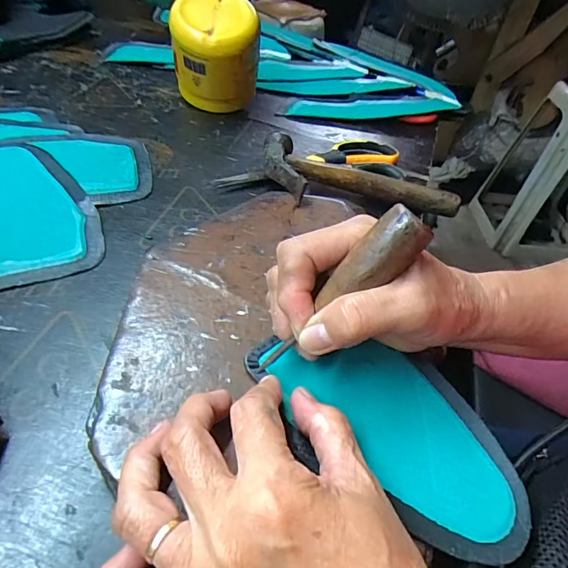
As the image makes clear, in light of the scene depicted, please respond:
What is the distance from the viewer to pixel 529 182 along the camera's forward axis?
145.3 cm

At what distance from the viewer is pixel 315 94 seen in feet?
1.890

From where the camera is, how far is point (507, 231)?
156.3 centimetres

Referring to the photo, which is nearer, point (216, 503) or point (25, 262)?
point (216, 503)

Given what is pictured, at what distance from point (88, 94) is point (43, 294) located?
0.326 metres

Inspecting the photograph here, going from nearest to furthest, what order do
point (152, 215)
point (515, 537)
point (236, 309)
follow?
point (515, 537) → point (236, 309) → point (152, 215)

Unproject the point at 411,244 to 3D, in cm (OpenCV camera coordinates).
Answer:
(5.7, -1.8, 19.7)

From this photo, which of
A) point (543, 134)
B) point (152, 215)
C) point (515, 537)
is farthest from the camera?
point (543, 134)

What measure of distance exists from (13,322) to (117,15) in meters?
0.664

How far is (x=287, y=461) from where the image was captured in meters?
0.161

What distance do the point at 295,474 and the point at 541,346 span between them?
0.194 meters

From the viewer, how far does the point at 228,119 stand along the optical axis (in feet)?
1.667

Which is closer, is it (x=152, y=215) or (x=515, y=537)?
(x=515, y=537)

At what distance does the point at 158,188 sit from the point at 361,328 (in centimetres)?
27.2

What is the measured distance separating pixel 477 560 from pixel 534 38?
1.853 meters

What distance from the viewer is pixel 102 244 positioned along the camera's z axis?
12.98 inches

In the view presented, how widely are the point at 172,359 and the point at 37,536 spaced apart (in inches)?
3.84

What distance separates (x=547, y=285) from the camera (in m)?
0.261

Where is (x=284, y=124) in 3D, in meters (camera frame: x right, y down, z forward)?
(0.000, -0.188, 0.514)

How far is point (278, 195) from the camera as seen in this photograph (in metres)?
0.373

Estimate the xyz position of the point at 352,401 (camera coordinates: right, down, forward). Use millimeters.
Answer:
(36, 62, 232)

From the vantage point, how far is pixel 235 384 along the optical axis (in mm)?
238

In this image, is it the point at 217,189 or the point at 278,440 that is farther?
the point at 217,189
